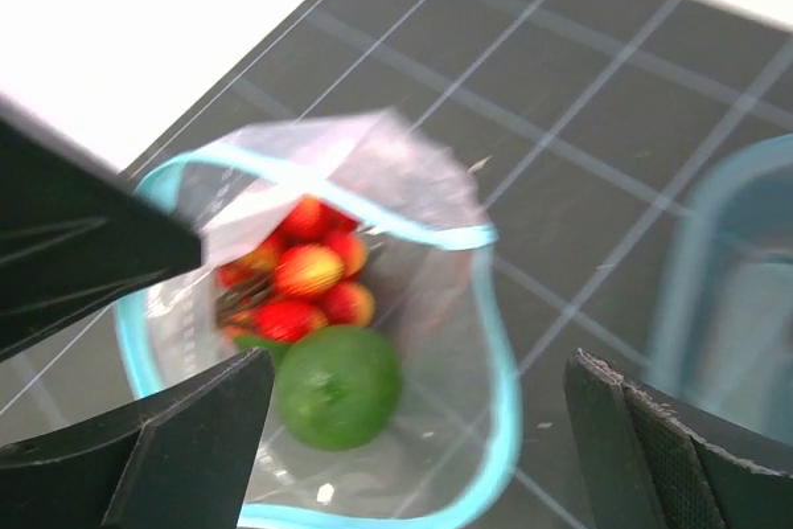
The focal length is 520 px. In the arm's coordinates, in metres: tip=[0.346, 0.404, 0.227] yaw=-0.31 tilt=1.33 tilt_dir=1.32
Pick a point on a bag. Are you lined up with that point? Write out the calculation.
Bag: pixel (410, 487)
Where the gripper would land if it went straight down: (492, 469)
Error right in the picture ≈ -0.055 m
Error up in the picture ≈ -0.009 m
Picture right, in the arm's axes = (cos(yaw), sin(yaw)) = (cos(-0.31), sin(-0.31)) = (0.952, -0.305)
Picture up, in the arm's axes = (-sin(yaw), cos(yaw)) = (0.305, 0.952)
Move = error right * picture right + error up * picture up = -0.055 * (0.952, -0.305) + (-0.009) * (0.305, 0.952) = (-0.055, 0.008) m
Target = tip + move = (0.346, 0.404) + (-0.055, 0.008) = (0.291, 0.412) m
Distance to move = sqrt((-0.055)^2 + 0.008^2) = 0.056 m
Lined up (within 0.02 m)? 0.056 >= 0.02, so no
